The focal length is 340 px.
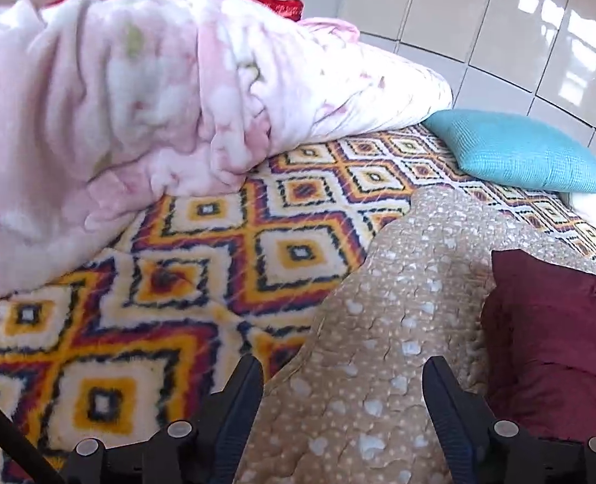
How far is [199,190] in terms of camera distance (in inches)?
15.74

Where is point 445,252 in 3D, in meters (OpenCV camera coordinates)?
(0.177, 0.011, 0.376)

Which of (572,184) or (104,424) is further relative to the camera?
(572,184)

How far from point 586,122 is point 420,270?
6.296 feet

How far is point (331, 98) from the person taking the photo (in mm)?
497

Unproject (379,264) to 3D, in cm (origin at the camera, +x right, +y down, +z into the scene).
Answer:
(8.3, 2.3, 33.6)

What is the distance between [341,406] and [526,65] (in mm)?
1993

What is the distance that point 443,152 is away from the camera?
0.744 metres

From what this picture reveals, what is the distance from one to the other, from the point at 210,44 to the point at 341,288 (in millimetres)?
311

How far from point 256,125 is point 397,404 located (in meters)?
0.361

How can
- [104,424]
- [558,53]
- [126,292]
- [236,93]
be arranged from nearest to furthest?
[104,424] → [126,292] → [236,93] → [558,53]

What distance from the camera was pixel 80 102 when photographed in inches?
9.90

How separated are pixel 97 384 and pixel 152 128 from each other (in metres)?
0.268

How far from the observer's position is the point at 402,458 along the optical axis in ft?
0.567

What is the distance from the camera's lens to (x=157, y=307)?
255mm

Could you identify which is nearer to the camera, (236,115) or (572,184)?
(236,115)

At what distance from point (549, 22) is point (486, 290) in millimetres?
1894

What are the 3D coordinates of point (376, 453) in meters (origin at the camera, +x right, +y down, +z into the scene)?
(0.046, 0.132, 0.176)

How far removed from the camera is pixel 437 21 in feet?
4.820

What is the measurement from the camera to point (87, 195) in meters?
0.307

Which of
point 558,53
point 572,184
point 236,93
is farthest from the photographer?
point 558,53

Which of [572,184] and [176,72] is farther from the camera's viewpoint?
[572,184]

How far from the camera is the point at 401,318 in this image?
10.90 inches
